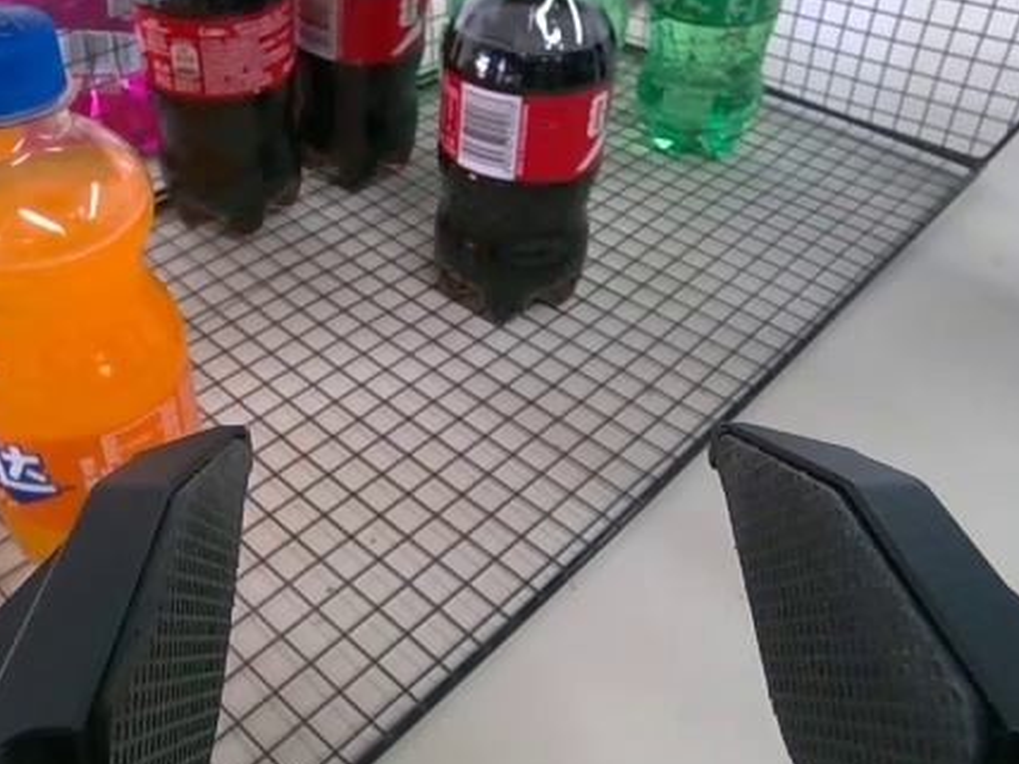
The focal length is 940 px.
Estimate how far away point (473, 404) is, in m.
0.338
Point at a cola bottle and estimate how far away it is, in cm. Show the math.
Pixel: (521, 84)
Opposite edges: (442, 86), (609, 103)
Span in pixels = √((609 - 442)² + (103 - 86)²) = 168 px
True span ≈ 5.7 cm
Depth = focal length · true span / span in pixels = 940 · 5.7 / 168 = 31.9 cm
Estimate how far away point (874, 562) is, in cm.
7.2
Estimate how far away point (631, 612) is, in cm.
27.0
